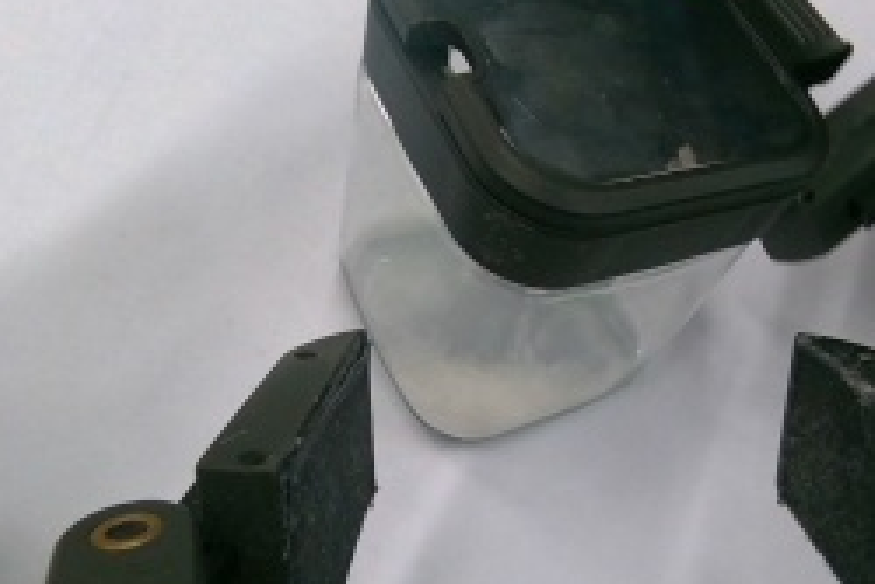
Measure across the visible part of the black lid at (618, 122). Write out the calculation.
Real size ≈ 8.0 cm
Opposite edges: (393, 122), (820, 122)
Apparent size = 820 - 393 = 427 px
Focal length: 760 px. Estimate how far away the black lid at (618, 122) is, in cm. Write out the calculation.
Distance = focal length × real size / apparent size = 760 × 8.0 / 427 = 14.2 cm
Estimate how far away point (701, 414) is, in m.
0.211
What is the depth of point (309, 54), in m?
0.242
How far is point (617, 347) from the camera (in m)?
0.180
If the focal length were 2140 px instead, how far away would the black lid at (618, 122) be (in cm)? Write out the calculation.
Distance = focal length × real size / apparent size = 2140 × 8.0 / 427 = 40.1 cm
